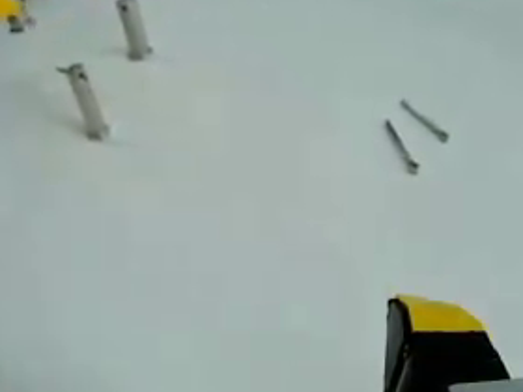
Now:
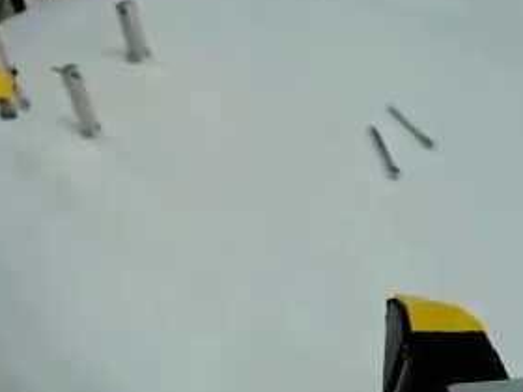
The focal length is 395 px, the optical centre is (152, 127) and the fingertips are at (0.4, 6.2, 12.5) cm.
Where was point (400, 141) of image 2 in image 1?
[414, 135]
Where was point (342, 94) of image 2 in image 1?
[345, 90]
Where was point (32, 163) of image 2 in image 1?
[34, 162]
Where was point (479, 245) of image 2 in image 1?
[492, 238]
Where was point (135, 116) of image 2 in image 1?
[139, 113]
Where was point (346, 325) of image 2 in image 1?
[351, 324]
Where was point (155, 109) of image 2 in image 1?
[163, 107]
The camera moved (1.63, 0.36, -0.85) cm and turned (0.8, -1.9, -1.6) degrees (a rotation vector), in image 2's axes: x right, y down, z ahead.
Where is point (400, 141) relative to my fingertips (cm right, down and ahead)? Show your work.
Same point in image 1: (414, 135)
Lens distortion: too large to triangulate
Estimated depth: about 23.6 cm
Right of the camera: about 17.2 cm
Down from the camera: about 1.0 cm
Offset = (right, down, depth) - fingertips = (17.2, 1.0, 23.6) - (0.4, 6.2, 12.5) = (16.8, -5.2, 11.1) cm
Between the fingers? no
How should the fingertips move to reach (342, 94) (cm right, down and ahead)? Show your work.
Same point in image 1: (345, 90)
Lens distortion: too large to triangulate
Estimated depth: about 29.2 cm
Right of the camera: about 15.4 cm
Down from the camera: about -2.7 cm
Offset = (right, down, depth) - fingertips = (15.4, -2.7, 29.2) - (0.4, 6.2, 12.5) = (15.0, -8.9, 16.7) cm
Between the fingers? no
